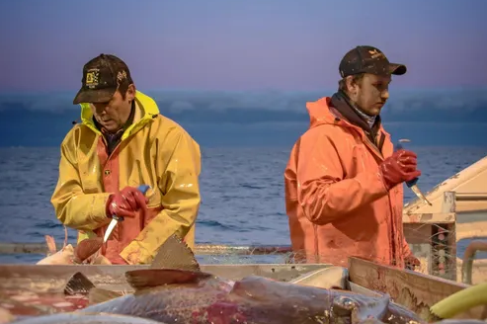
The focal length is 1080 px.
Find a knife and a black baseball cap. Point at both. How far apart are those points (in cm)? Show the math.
Knife: pixel (413, 181), depth ≈ 415.0 cm
Black baseball cap: pixel (368, 63), depth ≈ 455.5 cm
Offset across the image ≈ 51.2 cm
Depth offset = 455.5 − 415.0 = 40.5 cm
Straight-line distance = √(offset across the image² + depth offset²) = √(51.2² + 40.5²) = 65.3 cm
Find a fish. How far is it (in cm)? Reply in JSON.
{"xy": [245, 306], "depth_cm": 283.3}
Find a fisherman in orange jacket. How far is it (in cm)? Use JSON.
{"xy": [351, 171], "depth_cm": 446.9}
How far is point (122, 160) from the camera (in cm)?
446.1
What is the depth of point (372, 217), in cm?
440.0
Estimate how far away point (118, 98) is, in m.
4.435
